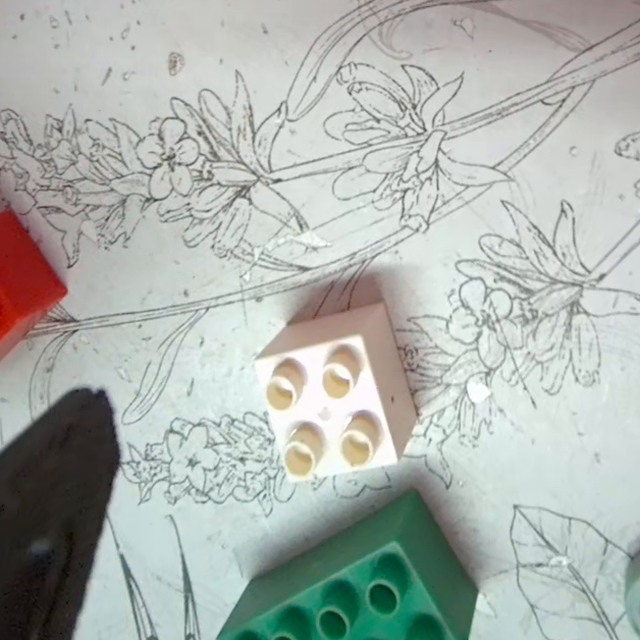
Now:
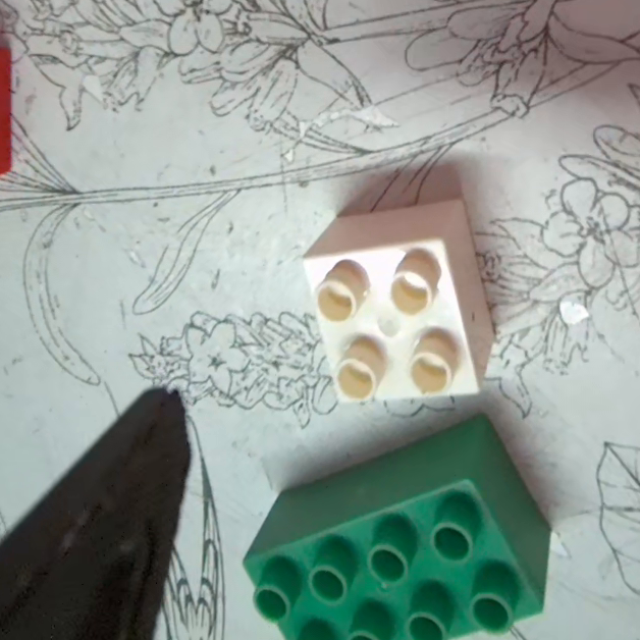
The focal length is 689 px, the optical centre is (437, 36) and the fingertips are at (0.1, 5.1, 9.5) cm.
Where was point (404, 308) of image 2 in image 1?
[333, 394]
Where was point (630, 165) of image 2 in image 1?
[509, 265]
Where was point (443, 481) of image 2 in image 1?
[377, 546]
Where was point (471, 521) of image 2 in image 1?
[399, 578]
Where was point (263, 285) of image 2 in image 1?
[229, 390]
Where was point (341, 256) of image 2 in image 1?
[284, 355]
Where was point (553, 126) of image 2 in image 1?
[448, 238]
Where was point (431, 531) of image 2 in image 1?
[367, 590]
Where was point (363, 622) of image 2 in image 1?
out of view
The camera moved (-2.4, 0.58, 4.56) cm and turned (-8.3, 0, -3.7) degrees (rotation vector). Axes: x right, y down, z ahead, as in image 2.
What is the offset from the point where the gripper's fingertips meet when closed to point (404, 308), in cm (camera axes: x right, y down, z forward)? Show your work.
In image 1: (333, 394)
Lens distortion: small
With the camera's turn undone = (333, 394) rotated by (8.3, 0, 3.7) degrees = (321, 269)
Parallax in x = 321 - 404 = -83 px
Pixels from centre = 321 - 437 = -116 px
Depth = (focal length · move right - pixels from centre · move ahead) / parallax = (689 · (-2.4) - (-116) · 4.56) / (-83) = (-1653.6 - (-528.96)) / (-83) = -1124.64 / (-83) = 13.5 cm
Right of the camera ≈ -0.6 cm
Down from the camera ≈ 5.0 cm
Offset = (right, down, depth) - fingertips = (-0.6, 5.0, 13.5) - (0.1, 5.1, 9.5) = (-0.7, -0.1, 4.0) cm
Between the fingers? no
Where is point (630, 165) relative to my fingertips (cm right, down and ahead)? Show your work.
In image 1: (509, 265)
Lens distortion: small
With the camera's turn undone = (509, 265) rotated by (8.3, 0, 3.7) degrees = (495, 163)
Parallax in x = 495 - 630 = -135 px
Pixels from centre = 495 - 437 = 58 px
Depth = (focal length · move right - pixels from centre · move ahead) / parallax = (689 · (-2.4) - 58 · 4.56) / (-135) = (-1653.6 - 264.48) / (-135) = -1918.08 / (-135) = 14.2 cm
Right of the camera = (x - centre x) · depth / focal length = (630 - 437) · 14.2 / 689 = 4.0 cm
Down from the camera = (y - centre y) · depth / focal length = (165 - 36) · 14.2 / 689 = 2.7 cm
Offset = (right, down, depth) - fingertips = (4.0, 2.7, 14.2) - (0.1, 5.1, 9.5) = (3.9, -2.4, 4.7) cm
Between the fingers? no
